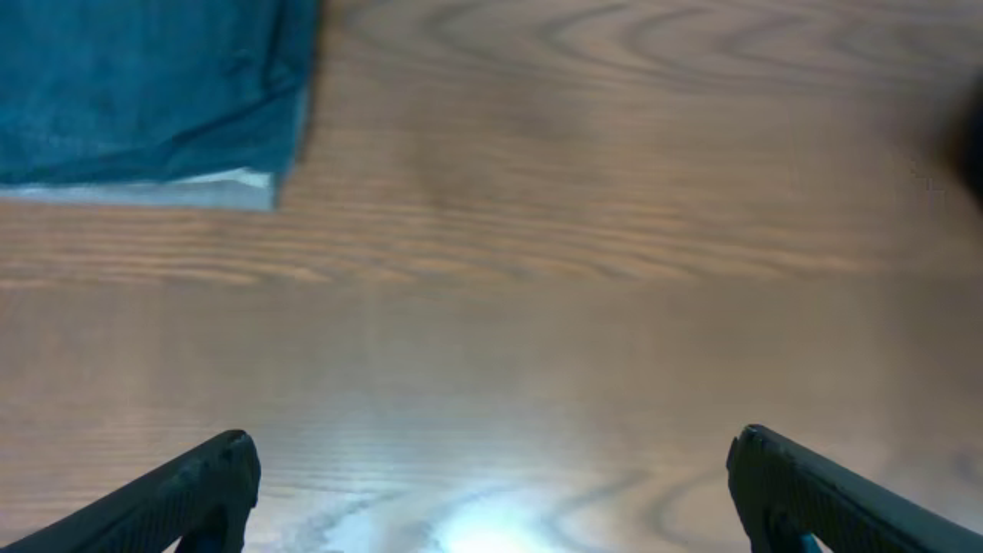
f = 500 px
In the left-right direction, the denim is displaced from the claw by 26 cm to the left.
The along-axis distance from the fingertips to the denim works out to 33 cm.
